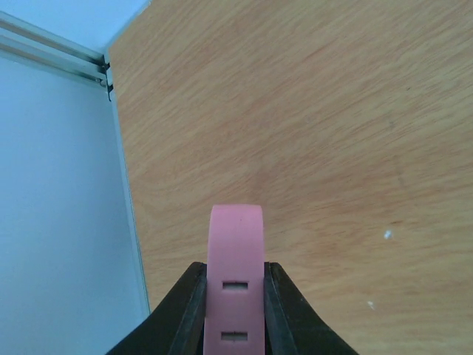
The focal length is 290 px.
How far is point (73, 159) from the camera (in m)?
0.291
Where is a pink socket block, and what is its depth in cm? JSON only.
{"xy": [233, 328], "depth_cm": 8.0}
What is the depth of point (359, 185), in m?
0.145
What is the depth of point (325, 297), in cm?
15.1
